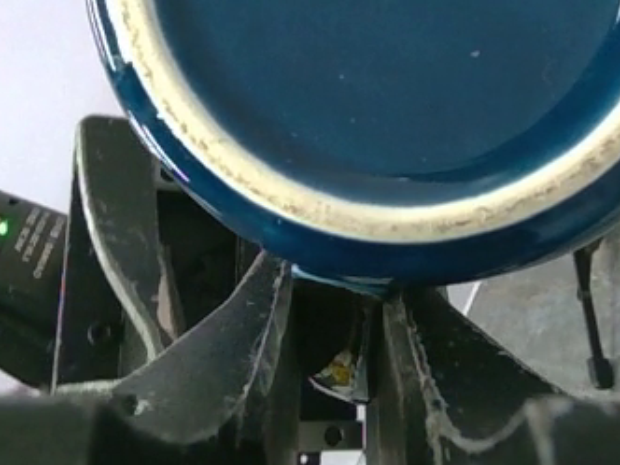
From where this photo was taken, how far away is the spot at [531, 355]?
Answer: approximately 66.2 centimeters
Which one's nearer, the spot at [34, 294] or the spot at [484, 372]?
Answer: the spot at [484, 372]
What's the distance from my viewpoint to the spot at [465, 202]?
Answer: approximately 9.0 centimeters
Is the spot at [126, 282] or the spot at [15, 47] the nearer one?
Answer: the spot at [126, 282]
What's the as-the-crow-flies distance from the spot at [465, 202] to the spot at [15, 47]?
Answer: approximately 71.5 centimeters
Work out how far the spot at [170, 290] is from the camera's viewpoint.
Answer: approximately 19.7 centimeters
